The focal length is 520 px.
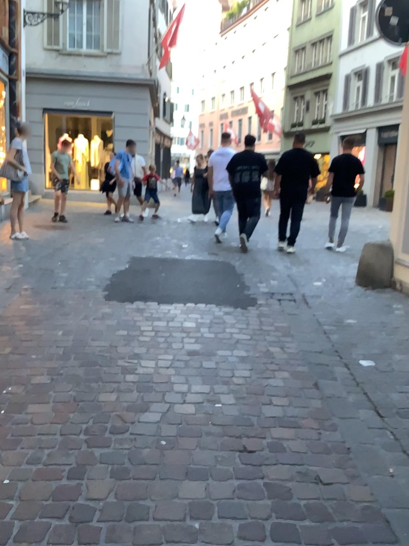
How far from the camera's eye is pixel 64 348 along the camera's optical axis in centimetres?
341

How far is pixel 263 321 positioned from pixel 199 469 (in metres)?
2.16

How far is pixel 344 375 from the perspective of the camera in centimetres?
324

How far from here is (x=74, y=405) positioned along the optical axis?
104 inches

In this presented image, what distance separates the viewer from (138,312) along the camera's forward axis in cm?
429

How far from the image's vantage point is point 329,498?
79.9 inches

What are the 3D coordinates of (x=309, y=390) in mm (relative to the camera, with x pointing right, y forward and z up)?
(594, 2996, -662)

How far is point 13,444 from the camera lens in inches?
89.6

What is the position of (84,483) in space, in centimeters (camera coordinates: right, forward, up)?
(-46, 202, -80)

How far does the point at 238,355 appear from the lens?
3.45 metres

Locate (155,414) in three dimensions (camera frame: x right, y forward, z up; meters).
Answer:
(-0.24, 2.58, -0.69)

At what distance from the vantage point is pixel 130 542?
1.74 metres

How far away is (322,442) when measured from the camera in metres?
2.45

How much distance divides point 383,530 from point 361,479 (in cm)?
30

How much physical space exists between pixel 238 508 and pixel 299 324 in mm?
2407

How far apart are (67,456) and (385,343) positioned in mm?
2491
